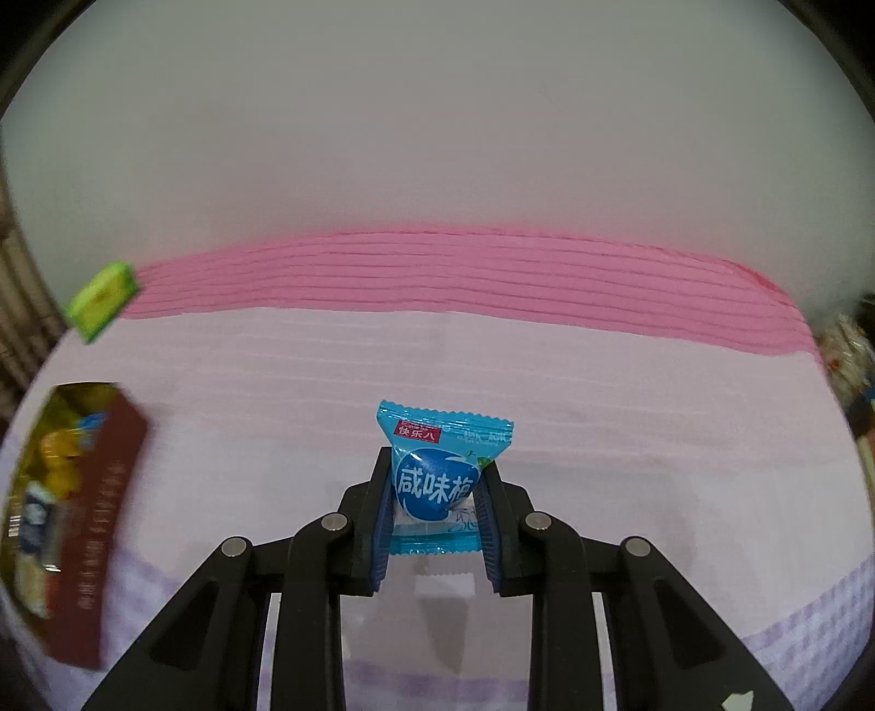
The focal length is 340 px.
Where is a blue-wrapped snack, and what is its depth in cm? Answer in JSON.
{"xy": [442, 453], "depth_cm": 10.3}
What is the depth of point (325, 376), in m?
0.23
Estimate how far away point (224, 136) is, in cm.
29.0
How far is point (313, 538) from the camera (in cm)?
7.0
